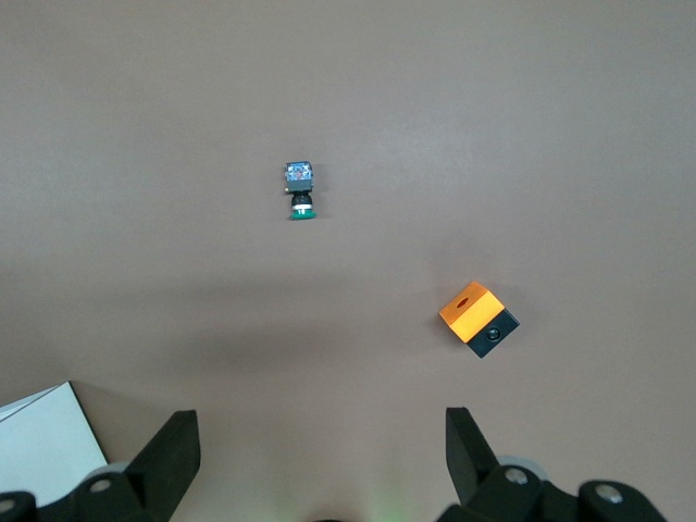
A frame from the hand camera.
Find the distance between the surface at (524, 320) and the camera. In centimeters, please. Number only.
63.8
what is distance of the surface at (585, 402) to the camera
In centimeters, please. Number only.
65.6
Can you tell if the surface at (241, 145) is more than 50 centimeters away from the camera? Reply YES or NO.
YES
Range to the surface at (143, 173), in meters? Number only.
0.615
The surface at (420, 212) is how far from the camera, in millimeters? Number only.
617
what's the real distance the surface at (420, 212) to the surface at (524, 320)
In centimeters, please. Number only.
23.0
